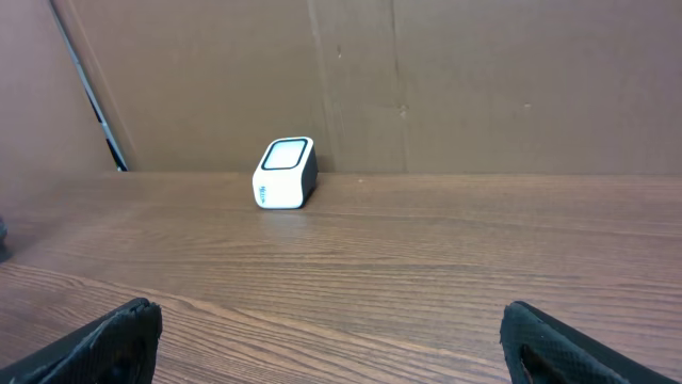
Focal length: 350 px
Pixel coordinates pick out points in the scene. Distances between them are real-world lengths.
Going straight from point (x=23, y=70) to point (x=354, y=174) covers 86.3 cm.
The depth at point (x=23, y=70) is 84.6 cm.
The distance between the camera and point (x=620, y=146) comes out to 50.3 cm.
The range from the camera to point (x=421, y=132) is 61.0 cm.
The depth of point (x=254, y=29) is 64.8 cm.
